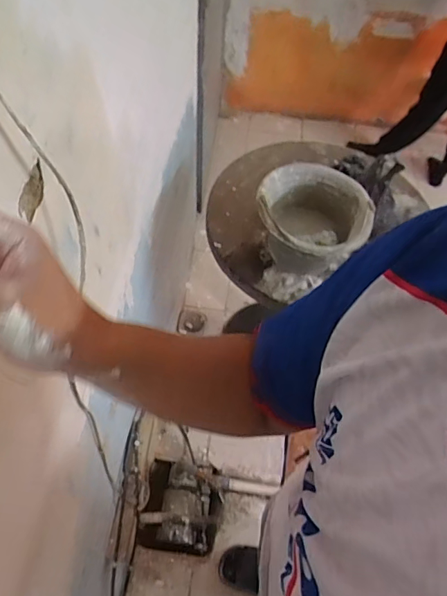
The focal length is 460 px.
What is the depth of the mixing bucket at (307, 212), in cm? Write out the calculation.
Endpoints: (258, 211), (375, 211)
Actual span ~ 26.0 cm
Span in the image = 375 - 258 = 117 px
Distance from the camera = focal length * actual span / span in the image = 460 * 26.0 / 117 = 102.2 cm
